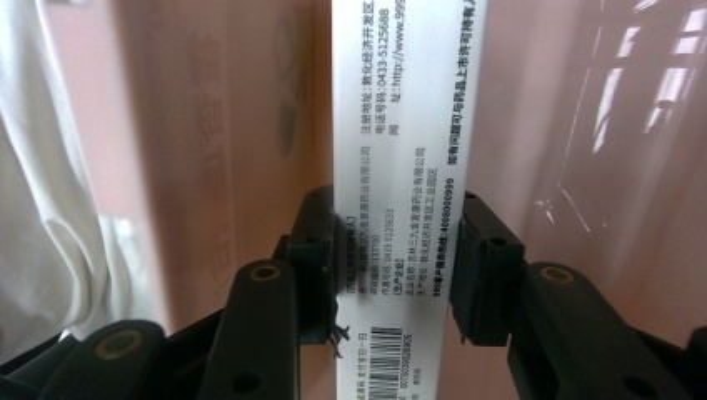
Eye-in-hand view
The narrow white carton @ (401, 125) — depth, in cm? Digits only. 7.9
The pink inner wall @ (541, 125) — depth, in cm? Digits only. 16.0
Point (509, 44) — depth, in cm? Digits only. 14.9
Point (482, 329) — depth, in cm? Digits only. 8.2
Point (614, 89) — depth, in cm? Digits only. 14.8
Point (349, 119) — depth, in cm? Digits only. 7.9
